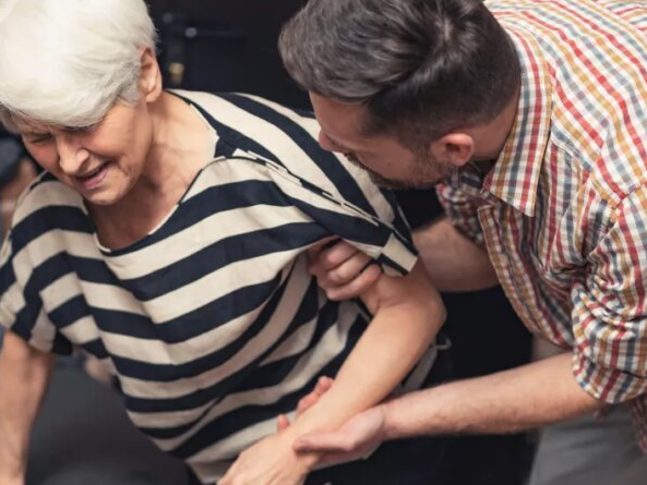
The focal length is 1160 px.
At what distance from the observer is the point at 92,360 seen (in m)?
2.49

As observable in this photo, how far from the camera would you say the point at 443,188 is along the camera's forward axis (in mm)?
1847

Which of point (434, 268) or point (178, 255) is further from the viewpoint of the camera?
point (434, 268)

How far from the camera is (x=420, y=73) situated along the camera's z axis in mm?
1371

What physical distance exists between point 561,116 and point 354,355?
48 centimetres

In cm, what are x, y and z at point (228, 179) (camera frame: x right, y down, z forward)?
(-13, -9, 161)

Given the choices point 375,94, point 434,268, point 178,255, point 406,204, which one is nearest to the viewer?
point 375,94

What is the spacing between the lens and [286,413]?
179 centimetres

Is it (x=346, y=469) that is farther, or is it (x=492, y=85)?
(x=346, y=469)

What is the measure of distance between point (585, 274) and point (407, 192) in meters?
0.81

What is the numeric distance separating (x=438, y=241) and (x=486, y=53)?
23.7 inches

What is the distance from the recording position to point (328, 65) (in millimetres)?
1384

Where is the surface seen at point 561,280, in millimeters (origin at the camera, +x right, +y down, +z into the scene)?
(330, 53, 1602)

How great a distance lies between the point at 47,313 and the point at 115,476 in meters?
0.40

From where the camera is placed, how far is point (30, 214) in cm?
175

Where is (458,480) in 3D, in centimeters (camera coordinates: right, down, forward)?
(31, 55, 266)

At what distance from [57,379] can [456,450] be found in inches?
35.9

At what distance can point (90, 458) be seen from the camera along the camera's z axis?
209 cm

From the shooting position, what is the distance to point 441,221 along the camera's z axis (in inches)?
77.6

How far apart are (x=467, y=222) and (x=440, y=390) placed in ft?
0.99

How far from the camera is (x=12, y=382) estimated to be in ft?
6.15

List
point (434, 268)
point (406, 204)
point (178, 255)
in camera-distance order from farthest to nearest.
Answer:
1. point (406, 204)
2. point (434, 268)
3. point (178, 255)
